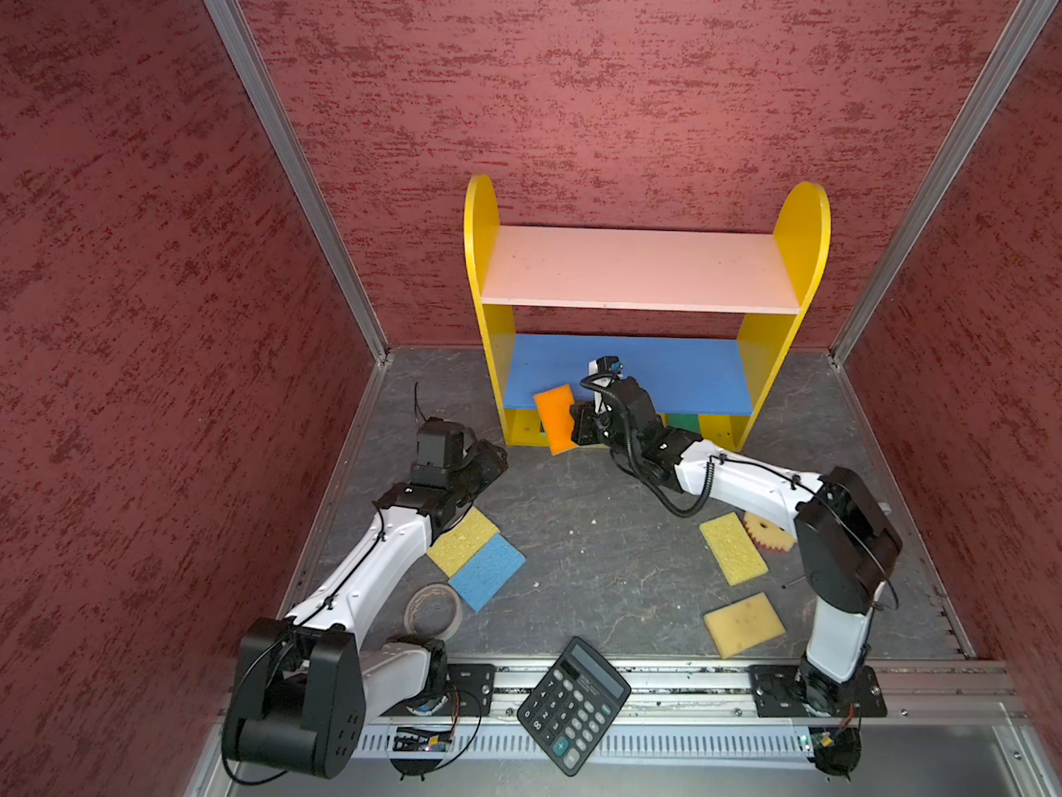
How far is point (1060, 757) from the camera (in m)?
0.69
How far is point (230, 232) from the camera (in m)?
0.75
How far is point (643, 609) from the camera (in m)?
0.84
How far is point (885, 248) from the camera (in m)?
1.05
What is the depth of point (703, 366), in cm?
100.6
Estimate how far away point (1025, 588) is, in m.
0.75
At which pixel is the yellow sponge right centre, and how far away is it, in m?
(727, 540), 0.903 m
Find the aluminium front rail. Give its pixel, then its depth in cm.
(950, 728), 76.5 cm
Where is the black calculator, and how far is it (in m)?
(568, 714), 0.713 m
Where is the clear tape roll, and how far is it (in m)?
(435, 611), 0.829 m
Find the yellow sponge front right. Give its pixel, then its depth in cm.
(737, 627), 80.6 cm
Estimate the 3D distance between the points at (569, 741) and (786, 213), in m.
0.89
